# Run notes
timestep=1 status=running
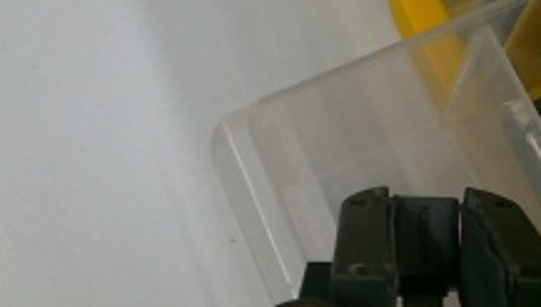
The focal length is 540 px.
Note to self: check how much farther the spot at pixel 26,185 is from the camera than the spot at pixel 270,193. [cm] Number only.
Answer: 12.6
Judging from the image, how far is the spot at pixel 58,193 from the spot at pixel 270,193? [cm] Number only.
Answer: 15.2
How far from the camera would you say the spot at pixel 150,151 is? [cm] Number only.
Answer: 25.1
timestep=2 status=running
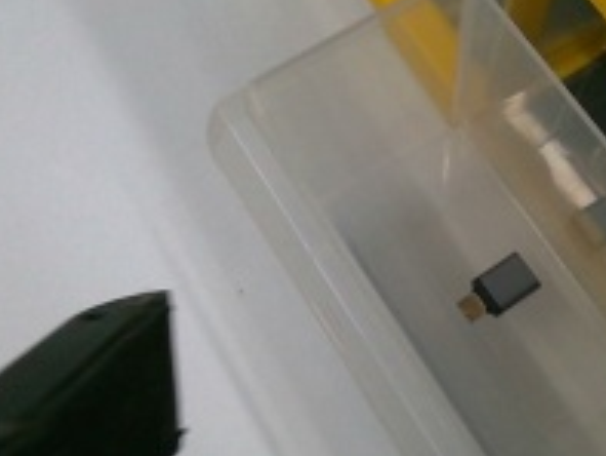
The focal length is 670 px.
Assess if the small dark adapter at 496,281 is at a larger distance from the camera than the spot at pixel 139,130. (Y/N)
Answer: N
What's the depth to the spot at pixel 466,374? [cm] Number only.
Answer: 23.3
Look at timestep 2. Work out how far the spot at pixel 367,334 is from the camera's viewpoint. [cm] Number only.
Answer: 13.8
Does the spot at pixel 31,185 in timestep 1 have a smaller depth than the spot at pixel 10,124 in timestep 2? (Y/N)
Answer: Y
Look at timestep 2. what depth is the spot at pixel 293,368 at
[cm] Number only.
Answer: 24.3
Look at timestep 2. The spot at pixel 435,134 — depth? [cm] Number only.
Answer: 26.7
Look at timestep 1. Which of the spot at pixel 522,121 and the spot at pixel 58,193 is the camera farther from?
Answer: spot at pixel 58,193
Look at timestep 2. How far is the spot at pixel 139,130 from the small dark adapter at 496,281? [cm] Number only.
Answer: 15.7
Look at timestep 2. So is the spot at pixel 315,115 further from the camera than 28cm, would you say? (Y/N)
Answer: N
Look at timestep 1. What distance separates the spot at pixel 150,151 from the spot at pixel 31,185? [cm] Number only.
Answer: 5.2
